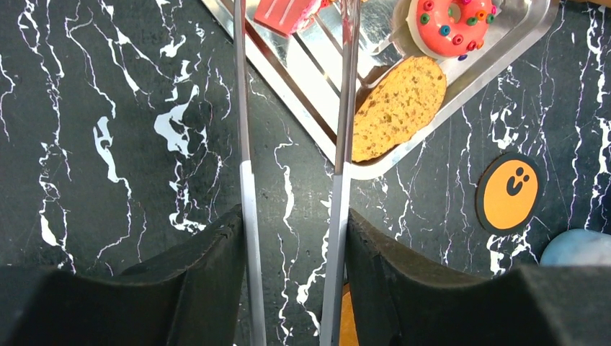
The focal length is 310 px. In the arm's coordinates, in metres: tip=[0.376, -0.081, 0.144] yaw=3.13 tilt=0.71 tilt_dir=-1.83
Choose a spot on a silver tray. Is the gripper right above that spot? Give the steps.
Silver tray: pixel (295, 61)
Going straight down, the gripper lands at: (266, 168)
Gap right in the image ~ 0.025 m
Gap up in the image ~ 0.089 m
Image right, in the arm's axes = (cos(yaw), sin(yaw)) = (cos(3.13), sin(3.13)) = (-1.000, 0.012)
Image up, in the arm's axes = (-sin(yaw), cos(yaw)) = (-0.012, -1.000)
Move = gap right * image right + gap up * image up = 0.025 * (-1.000, 0.012) + 0.089 * (-0.012, -1.000) = (-0.026, -0.089) m
Target = tip + move = (0.376, -0.081) + (-0.026, -0.089) = (0.350, -0.170) m
Length of the move = sqrt((-0.026)**2 + (-0.089)**2) = 0.093 m
Lined up (within 0.02 m)? 0.093 >= 0.02, so no
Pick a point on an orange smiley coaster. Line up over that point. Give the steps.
Orange smiley coaster: pixel (510, 191)
Going straight down, the gripper lands at: (266, 168)
Gap right in the image ~ 0.254 m
Gap up in the image ~ -0.031 m
Image right, in the arm's axes = (cos(yaw), sin(yaw)) = (cos(3.13), sin(3.13)) = (-1.000, 0.012)
Image up, in the arm's axes = (-sin(yaw), cos(yaw)) = (-0.012, -1.000)
Move = gap right * image right + gap up * image up = 0.254 * (-1.000, 0.012) + (-0.031) * (-0.012, -1.000) = (-0.254, 0.034) m
Target = tip + move = (0.376, -0.081) + (-0.254, 0.034) = (0.122, -0.047) m
Length of the move = sqrt((-0.254)**2 + 0.034**2) = 0.256 m
Lined up already (within 0.02 m)? 0.256 >= 0.02, so no
